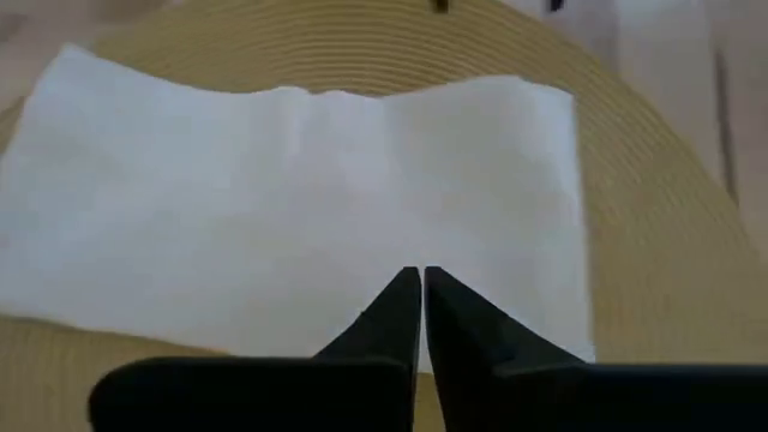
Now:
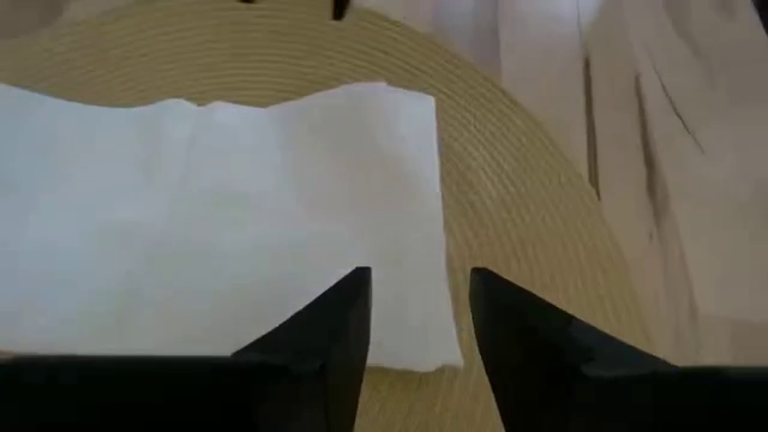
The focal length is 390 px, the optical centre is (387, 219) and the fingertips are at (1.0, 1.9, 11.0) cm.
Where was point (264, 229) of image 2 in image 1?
[382, 226]
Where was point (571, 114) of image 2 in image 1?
[703, 116]
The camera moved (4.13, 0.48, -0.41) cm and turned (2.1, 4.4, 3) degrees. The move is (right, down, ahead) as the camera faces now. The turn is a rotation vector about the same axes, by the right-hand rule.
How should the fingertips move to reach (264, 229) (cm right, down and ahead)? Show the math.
In image 1: (382, 226)
Lens distortion: small
Without the rotation = (382, 226) rotated by (-2.1, -4.4, -3) degrees = (353, 241)
Shift in x = 353 - 264 = 89 px
Pixels from centre = 353 - 387 = -34 px
Depth = (focal length * move right - pixels from centre * move ahead) / shift = (390 * 4.13 - (-34) * (-0.41)) / 89 = (1610.7 - 13.94) / 89 = 1596.76 / 89 = 17.9 cm
Right of the camera = (x - centre x) * depth / focal length = (264 - 387) * 17.9 / 390 = -5.6 cm
Down from the camera = (y - centre y) * depth / focal length = (229 - 219) * 17.9 / 390 = 0.5 cm
Offset = (right, down, depth) - fingertips = (-5.6, 0.5, 17.9) - (1.0, 1.9, 11.0) = (-6.6, -1.4, 6.9) cm
Between the fingers? no
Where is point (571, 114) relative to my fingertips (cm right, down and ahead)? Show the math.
In image 1: (703, 116)
Lens distortion: small
Without the rotation = (703, 116) rotated by (-2.1, -4.4, -3) degrees = (649, 122)
Shift in x = 649 - 571 = 78 px
Pixels from centre = 649 - 387 = 262 px
Depth = (focal length * move right - pixels from centre * move ahead) / shift = (390 * 4.13 - 262 * (-0.41)) / 78 = (1610.7 - (-107.42)) / 78 = 1718.12 / 78 = 22.0 cm
Right of the camera = (x - centre x) * depth / focal length = (571 - 387) * 22.0 / 390 = 10.4 cm
Down from the camera = (y - centre y) * depth / focal length = (114 - 219) * 22.0 / 390 = -5.9 cm
Offset = (right, down, depth) - fingertips = (10.4, -5.9, 22.0) - (1.0, 1.9, 11.0) = (9.4, -7.8, 11.0) cm
Between the fingers? no
